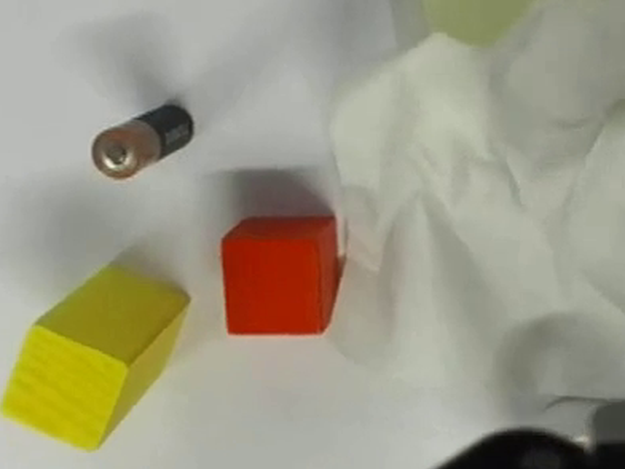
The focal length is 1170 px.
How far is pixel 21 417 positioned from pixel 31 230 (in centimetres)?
7.2

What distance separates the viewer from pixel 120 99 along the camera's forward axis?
362 millimetres

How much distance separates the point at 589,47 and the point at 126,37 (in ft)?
0.467

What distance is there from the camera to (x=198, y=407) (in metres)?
0.385

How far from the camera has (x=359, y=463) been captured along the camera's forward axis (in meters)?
0.380

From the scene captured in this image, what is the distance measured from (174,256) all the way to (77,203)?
0.108 feet

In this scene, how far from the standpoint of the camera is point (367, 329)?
1.166ft

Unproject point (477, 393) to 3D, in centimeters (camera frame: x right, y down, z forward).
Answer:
(5.1, 4.9, 36.1)

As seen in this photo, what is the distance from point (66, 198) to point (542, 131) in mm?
156

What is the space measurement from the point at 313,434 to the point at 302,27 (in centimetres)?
12.9

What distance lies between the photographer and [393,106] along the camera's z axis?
32.2cm

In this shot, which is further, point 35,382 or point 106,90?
point 106,90

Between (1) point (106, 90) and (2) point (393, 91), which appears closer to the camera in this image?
(2) point (393, 91)

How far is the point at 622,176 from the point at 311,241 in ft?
0.293

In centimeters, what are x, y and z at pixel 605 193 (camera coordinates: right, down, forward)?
(7.9, -1.1, 31.1)

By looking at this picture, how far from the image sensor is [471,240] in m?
0.347

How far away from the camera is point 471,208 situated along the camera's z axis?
341mm

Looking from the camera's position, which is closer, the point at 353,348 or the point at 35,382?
the point at 35,382

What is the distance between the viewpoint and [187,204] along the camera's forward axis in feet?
1.206

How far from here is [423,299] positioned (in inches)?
13.62

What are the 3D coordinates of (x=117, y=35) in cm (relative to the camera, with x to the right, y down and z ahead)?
(-5.6, -5.8, 35.8)
